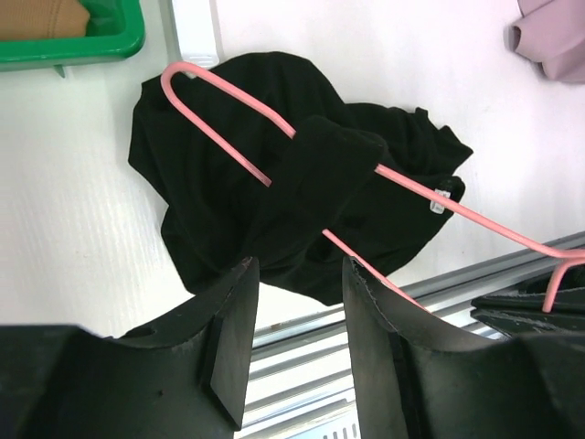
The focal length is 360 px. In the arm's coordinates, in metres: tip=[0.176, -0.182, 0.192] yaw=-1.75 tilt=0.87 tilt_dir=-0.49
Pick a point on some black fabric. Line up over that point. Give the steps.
Black fabric: at (224, 219)
Spot straight below the gripper: (251, 240)
Error right in the image ≈ -0.011 m
Error up in the image ≈ 0.012 m
Image right, in the arm's axes = (cos(yaw), sin(yaw)) = (cos(-1.75), sin(-1.75)) = (-0.178, -0.984)
Image up, in the arm's axes = (-sin(yaw), cos(yaw)) = (0.984, -0.178)
Move = error right · image right + error up · image up = -0.011 · (-0.178, -0.984) + 0.012 · (0.984, -0.178) = (0.014, 0.009) m
Goal = tip + move = (0.176, -0.182) + (0.014, 0.009) = (0.190, -0.173) m
Distance to move = √(0.014² + 0.009²) = 0.017 m
Lined up to begin with (within 0.02 m)? 0.017 < 0.02, so yes
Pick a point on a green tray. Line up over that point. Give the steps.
Green tray: at (114, 37)
Spot straight below the gripper: (251, 240)
Error right in the image ≈ -0.083 m
Error up in the image ≈ 0.131 m
Image right, in the arm's axes = (cos(yaw), sin(yaw)) = (cos(-1.75), sin(-1.75)) = (-0.178, -0.984)
Image up, in the arm's axes = (-sin(yaw), cos(yaw)) = (0.984, -0.178)
Move = error right · image right + error up · image up = -0.083 · (-0.178, -0.984) + 0.131 · (0.984, -0.178) = (0.144, 0.058) m
Goal = tip + move = (0.176, -0.182) + (0.144, 0.058) = (0.320, -0.124) m
Distance to move = √(0.144² + 0.058²) = 0.155 m
Lined up to begin with (within 0.02 m)? 0.155 ≥ 0.02, so no
